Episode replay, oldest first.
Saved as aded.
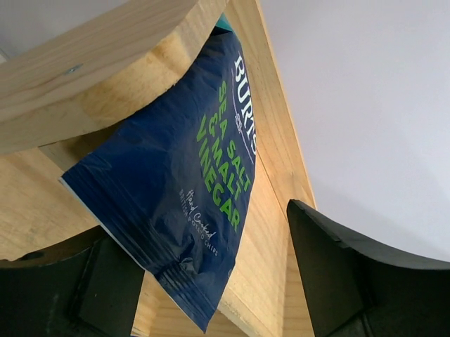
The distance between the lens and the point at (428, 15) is 330 mm.
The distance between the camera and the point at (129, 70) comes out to 93 mm.
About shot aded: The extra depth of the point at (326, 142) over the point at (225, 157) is 340 mm.
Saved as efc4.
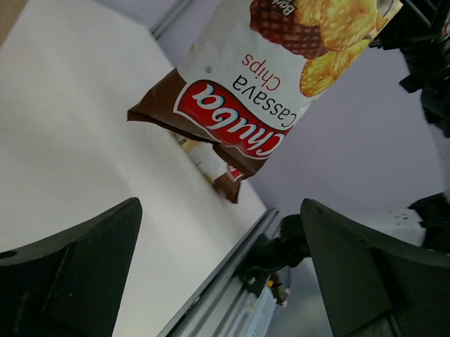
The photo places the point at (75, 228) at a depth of 100 mm.
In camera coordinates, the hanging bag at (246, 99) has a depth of 257 mm.
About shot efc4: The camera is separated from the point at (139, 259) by 376 mm.
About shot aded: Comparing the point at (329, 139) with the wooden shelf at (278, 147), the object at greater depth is the point at (329, 139).
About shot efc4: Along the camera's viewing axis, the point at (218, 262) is 509 mm out.
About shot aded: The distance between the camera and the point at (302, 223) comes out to 125 mm.
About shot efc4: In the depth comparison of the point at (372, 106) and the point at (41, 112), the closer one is the point at (41, 112).
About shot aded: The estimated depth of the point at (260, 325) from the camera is 295 mm.
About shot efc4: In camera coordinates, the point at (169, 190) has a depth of 513 mm.
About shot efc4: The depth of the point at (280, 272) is 659 mm.
